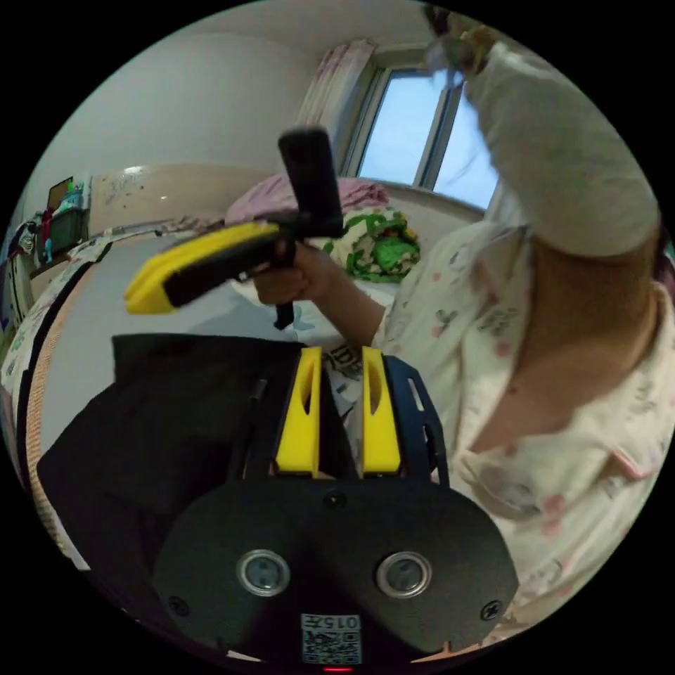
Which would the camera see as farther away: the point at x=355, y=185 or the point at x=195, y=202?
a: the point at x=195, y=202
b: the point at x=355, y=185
a
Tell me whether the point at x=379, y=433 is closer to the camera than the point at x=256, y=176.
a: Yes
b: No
a
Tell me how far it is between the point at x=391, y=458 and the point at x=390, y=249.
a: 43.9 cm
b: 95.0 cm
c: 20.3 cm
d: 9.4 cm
b
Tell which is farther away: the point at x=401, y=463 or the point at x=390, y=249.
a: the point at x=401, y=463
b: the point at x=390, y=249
b
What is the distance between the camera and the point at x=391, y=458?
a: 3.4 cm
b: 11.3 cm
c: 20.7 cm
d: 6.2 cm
d
